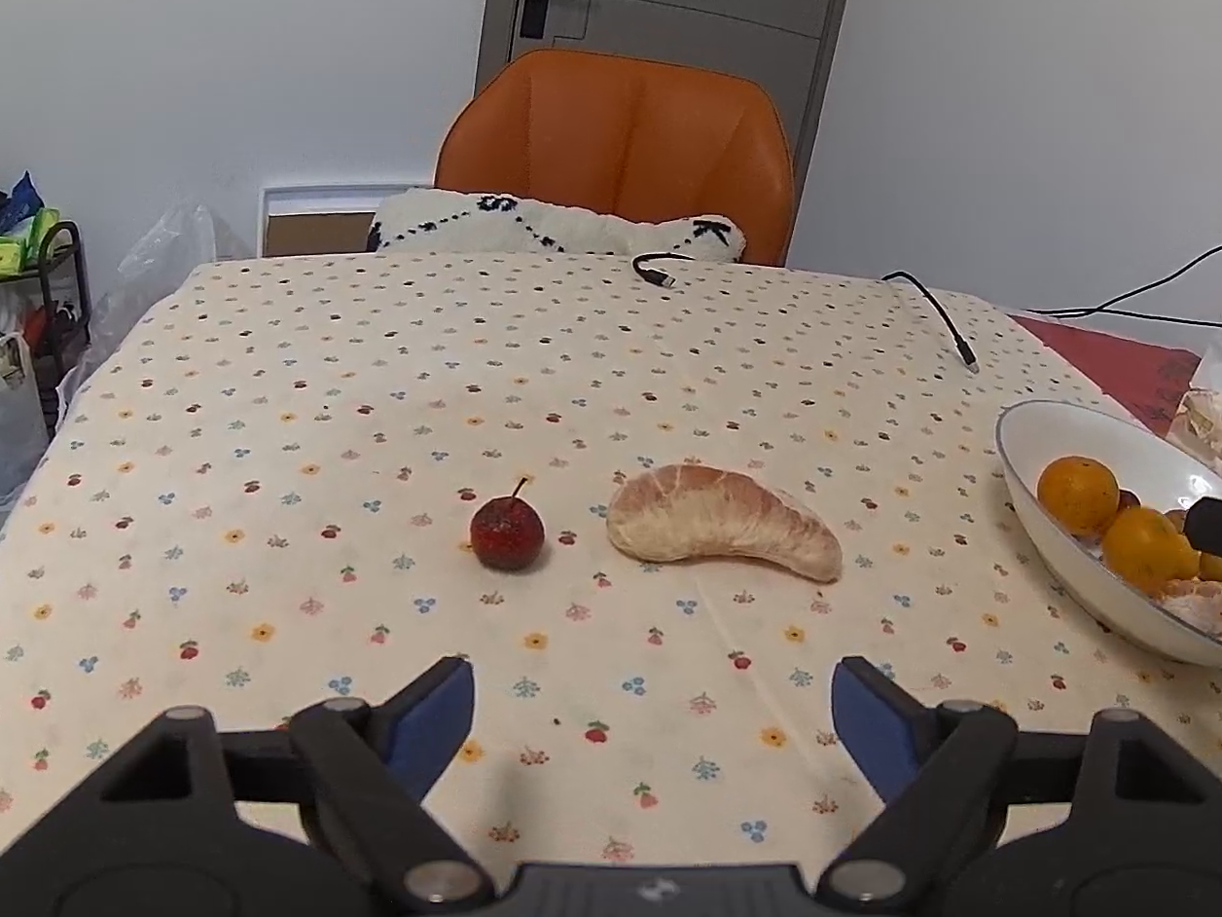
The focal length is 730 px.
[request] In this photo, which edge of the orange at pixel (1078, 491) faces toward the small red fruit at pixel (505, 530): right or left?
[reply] left
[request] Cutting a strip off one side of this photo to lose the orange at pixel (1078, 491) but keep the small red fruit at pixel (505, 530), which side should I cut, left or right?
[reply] right
